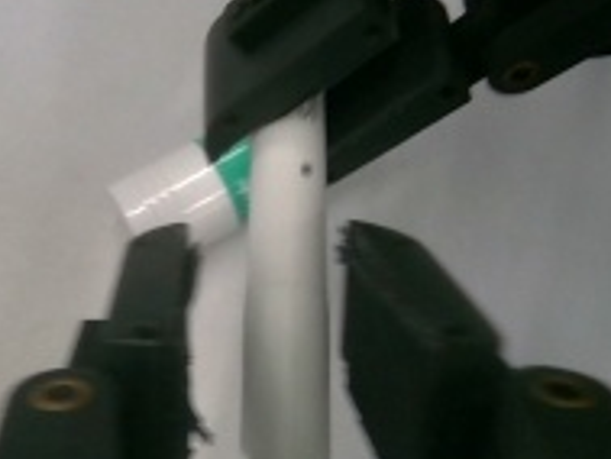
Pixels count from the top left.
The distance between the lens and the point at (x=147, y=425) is 8 cm.
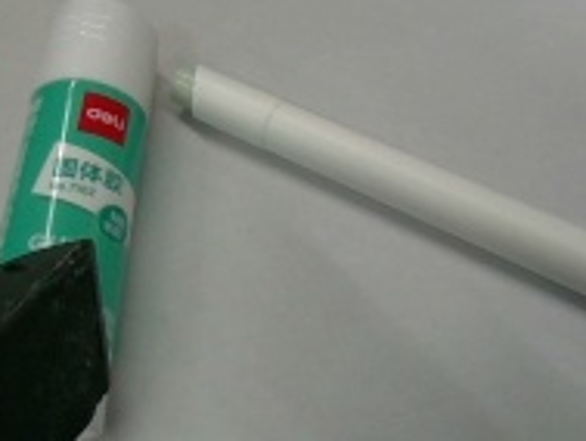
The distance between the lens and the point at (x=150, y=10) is 19 cm.
